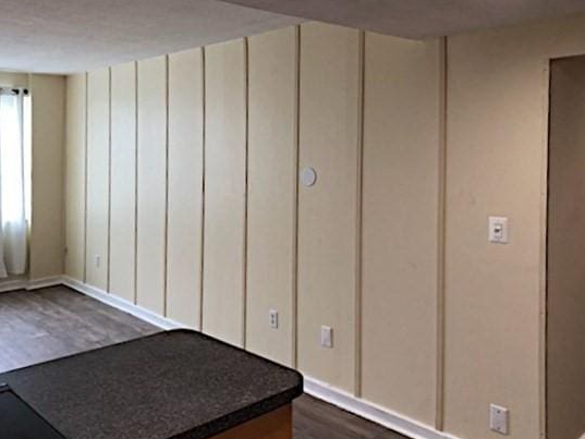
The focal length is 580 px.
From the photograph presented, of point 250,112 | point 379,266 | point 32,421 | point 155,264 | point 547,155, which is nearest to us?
point 32,421

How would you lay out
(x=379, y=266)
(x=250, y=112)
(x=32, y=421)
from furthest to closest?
(x=250, y=112)
(x=379, y=266)
(x=32, y=421)

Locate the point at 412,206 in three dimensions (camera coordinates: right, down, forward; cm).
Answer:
(63, -7, 308)

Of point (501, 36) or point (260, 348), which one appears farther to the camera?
point (260, 348)

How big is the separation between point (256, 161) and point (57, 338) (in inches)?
90.7

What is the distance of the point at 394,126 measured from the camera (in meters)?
3.14

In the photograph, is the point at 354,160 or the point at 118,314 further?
the point at 118,314

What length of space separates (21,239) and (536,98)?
5482 mm

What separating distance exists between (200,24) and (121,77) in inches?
81.9

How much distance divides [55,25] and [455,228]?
271 cm

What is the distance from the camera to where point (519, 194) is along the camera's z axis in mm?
2648

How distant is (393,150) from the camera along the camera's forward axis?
3.15 meters

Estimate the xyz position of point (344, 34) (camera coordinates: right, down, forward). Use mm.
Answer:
(299, -1060, 3362)

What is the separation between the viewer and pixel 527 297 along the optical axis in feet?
8.68

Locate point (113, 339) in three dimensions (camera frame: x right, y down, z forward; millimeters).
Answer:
(-1442, 967, 4692)

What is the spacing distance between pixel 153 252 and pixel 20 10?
2.34m

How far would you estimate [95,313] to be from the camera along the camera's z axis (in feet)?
17.9

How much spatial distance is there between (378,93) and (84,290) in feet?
13.9

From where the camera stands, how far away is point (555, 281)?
2.66m

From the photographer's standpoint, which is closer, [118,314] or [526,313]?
[526,313]

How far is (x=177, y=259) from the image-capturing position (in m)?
4.77

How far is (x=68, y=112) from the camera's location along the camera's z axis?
639 centimetres

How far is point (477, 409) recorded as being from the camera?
9.36 feet
